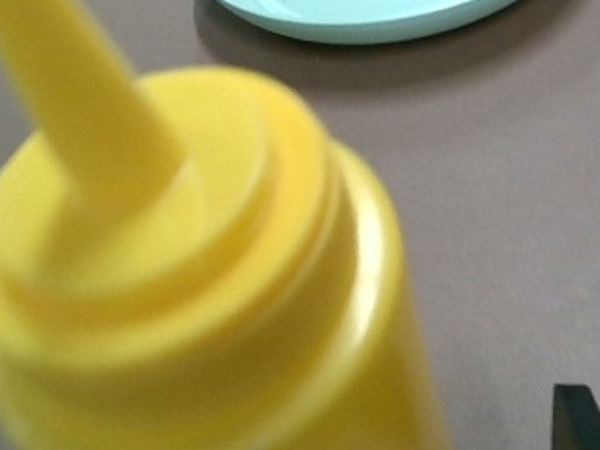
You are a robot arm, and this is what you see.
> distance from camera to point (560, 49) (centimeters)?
29.0
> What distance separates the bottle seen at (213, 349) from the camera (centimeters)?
7.0
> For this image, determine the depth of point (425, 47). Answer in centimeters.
31.1
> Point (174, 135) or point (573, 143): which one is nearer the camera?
point (174, 135)
